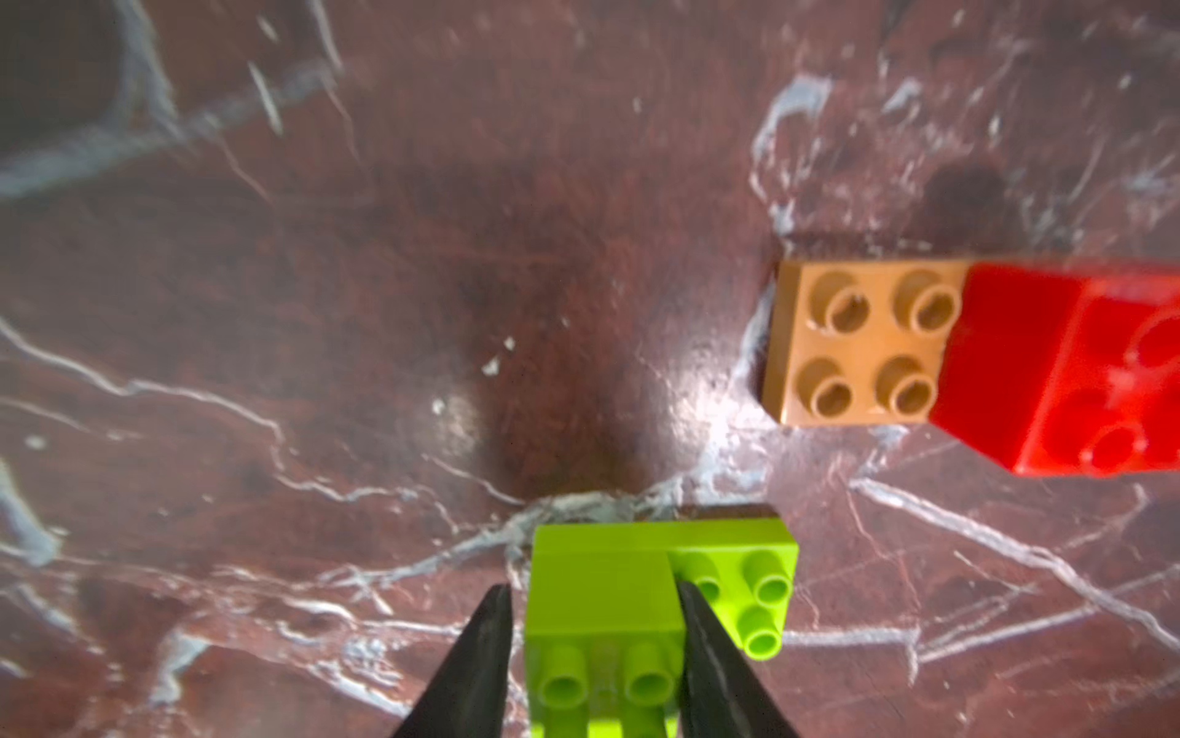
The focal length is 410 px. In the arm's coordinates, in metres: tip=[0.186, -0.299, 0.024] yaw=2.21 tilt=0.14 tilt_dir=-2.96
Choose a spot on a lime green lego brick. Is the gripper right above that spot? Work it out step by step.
Lime green lego brick: pixel (600, 607)
Going straight down, the gripper lands at: (588, 601)
Error right in the picture ≈ 0.002 m
Error up in the picture ≈ 0.009 m
Picture right, in the arm's axes = (cos(yaw), sin(yaw)) = (cos(2.21), sin(2.21)) = (-0.597, 0.803)
Picture up, in the arm's axes = (-sin(yaw), cos(yaw)) = (-0.803, -0.597)
Move = error right · picture right + error up · picture up = 0.002 · (-0.597, 0.803) + 0.009 · (-0.803, -0.597) = (-0.008, -0.004) m
Target = tip + move = (0.186, -0.299) + (-0.008, -0.004) = (0.178, -0.303) m
Length of the move = √((-0.008)² + (-0.004)²) = 0.009 m
Lined up (within 0.02 m)? 0.009 < 0.02, so yes
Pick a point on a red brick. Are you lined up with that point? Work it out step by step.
Red brick: pixel (1073, 371)
Going straight down, the gripper lands at: (588, 601)
Error right in the picture ≈ 0.075 m
Error up in the picture ≈ 0.058 m
Picture right, in the arm's axes = (cos(yaw), sin(yaw)) = (cos(2.21), sin(2.21)) = (-0.597, 0.803)
Picture up, in the arm's axes = (-sin(yaw), cos(yaw)) = (-0.803, -0.597)
Move = error right · picture right + error up · picture up = 0.075 · (-0.597, 0.803) + 0.058 · (-0.803, -0.597) = (-0.091, 0.026) m
Target = tip + move = (0.186, -0.299) + (-0.091, 0.026) = (0.095, -0.273) m
Length of the move = √((-0.091)² + 0.026²) = 0.095 m
Lined up (within 0.02 m)? 0.095 ≥ 0.02, so no
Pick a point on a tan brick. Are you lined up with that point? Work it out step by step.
Tan brick: pixel (856, 345)
Going straight down, the gripper lands at: (588, 601)
Error right in the picture ≈ 0.053 m
Error up in the picture ≈ 0.056 m
Picture right, in the arm's axes = (cos(yaw), sin(yaw)) = (cos(2.21), sin(2.21)) = (-0.597, 0.803)
Picture up, in the arm's axes = (-sin(yaw), cos(yaw)) = (-0.803, -0.597)
Move = error right · picture right + error up · picture up = 0.053 · (-0.597, 0.803) + 0.056 · (-0.803, -0.597) = (-0.077, 0.009) m
Target = tip + move = (0.186, -0.299) + (-0.077, 0.009) = (0.109, -0.290) m
Length of the move = √((-0.077)² + 0.009²) = 0.078 m
Lined up (within 0.02 m)? 0.078 ≥ 0.02, so no
